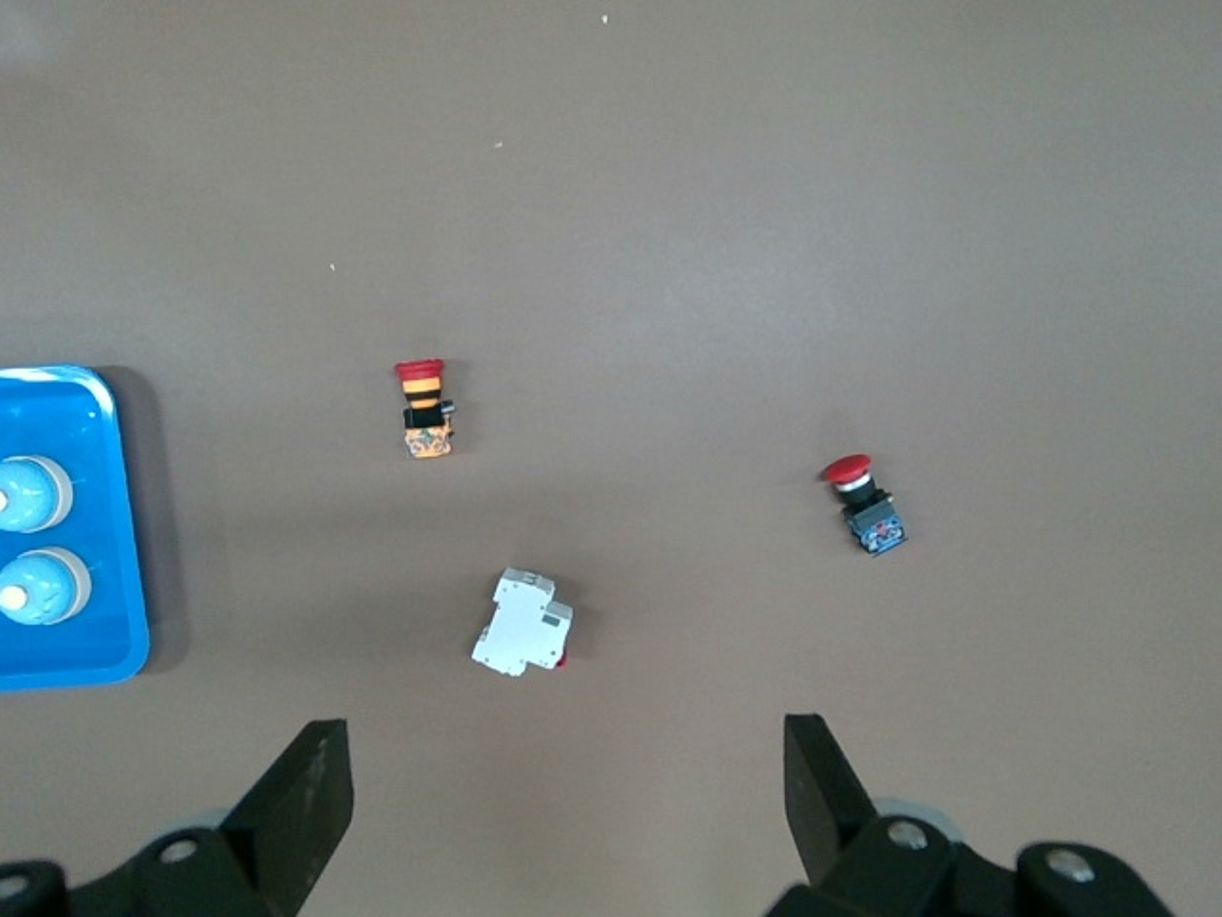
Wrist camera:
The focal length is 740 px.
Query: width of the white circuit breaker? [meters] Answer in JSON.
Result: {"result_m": 0.060}
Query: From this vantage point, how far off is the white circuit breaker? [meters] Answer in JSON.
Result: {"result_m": 0.597}
